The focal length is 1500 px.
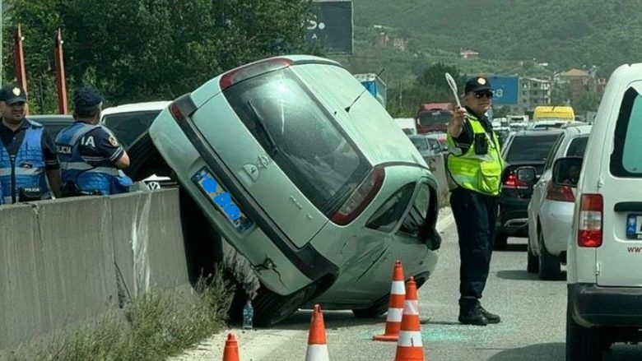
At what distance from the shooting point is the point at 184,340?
10664 millimetres

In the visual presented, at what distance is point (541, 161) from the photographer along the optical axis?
21891mm

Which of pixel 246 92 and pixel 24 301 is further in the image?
pixel 246 92

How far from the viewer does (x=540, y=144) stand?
22531 millimetres

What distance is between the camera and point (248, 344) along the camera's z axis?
11.0m

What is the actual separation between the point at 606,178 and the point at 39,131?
15.5ft

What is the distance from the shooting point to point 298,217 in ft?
37.6

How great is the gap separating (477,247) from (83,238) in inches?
158

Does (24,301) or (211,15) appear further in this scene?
(211,15)

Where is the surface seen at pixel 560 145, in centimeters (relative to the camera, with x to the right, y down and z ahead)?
(277, -40, 1733)

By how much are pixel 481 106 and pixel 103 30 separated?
3788 cm

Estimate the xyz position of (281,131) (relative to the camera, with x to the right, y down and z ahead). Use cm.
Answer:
(-31, -39, 1170)

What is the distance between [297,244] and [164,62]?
3746 cm

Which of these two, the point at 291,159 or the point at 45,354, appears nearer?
the point at 45,354

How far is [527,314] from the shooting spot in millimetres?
13055

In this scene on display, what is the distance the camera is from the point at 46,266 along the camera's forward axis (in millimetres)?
8539

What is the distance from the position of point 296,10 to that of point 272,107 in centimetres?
4026

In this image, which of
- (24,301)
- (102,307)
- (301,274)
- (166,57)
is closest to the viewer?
(24,301)

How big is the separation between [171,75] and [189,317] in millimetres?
37901

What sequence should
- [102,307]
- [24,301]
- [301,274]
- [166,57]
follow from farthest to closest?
[166,57] > [301,274] > [102,307] > [24,301]

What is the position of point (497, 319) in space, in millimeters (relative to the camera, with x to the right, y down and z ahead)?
(1453, 1144, 12344)

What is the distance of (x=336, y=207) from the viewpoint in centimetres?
1150

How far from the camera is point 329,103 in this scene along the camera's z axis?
39.0 ft
